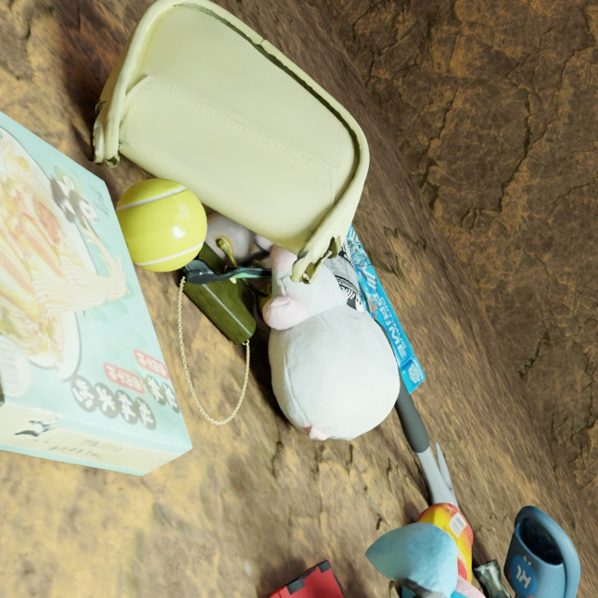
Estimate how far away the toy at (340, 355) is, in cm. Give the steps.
Edge pixels: (290, 252), (316, 441)
Real size ≈ 16.3 cm
Size in pixels = sqrt((316 - 290)^2 + (441 - 252)^2) = 191 px
Focal length ≈ 850 px
Distance = focal length * real size / size in pixels = 850 * 16.3 / 191 = 72.5 cm
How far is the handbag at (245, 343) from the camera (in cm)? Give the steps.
Edge pixels: (186, 275), (202, 418)
Real size ≈ 10.9 cm
Size in pixels = sqrt((202 - 186)^2 + (418 - 275)^2) = 144 px
Distance = focal length * real size / size in pixels = 850 * 10.9 / 144 = 64.3 cm
